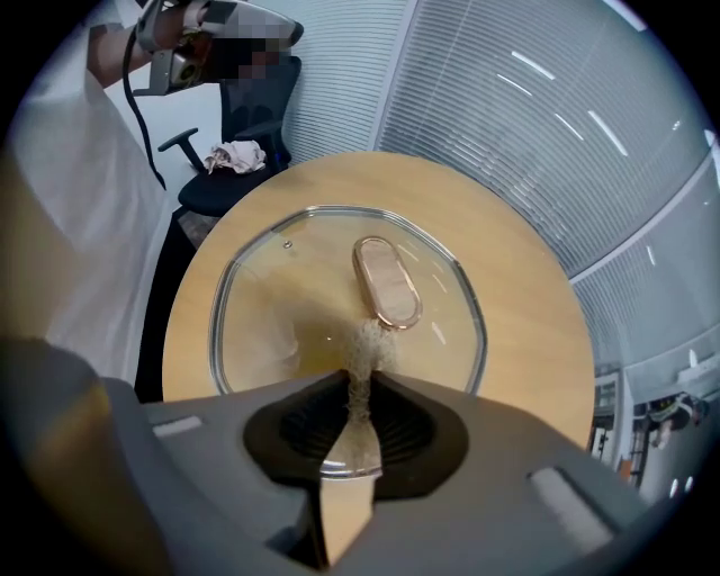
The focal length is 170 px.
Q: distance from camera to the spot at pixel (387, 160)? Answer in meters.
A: 0.384 m.
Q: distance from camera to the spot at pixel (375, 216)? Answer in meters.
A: 0.250 m.
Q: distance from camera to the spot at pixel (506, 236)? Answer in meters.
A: 0.343 m.
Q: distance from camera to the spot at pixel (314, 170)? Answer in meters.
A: 0.294 m.
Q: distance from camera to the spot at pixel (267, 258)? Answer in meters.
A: 0.183 m.
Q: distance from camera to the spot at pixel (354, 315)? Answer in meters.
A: 0.174 m.
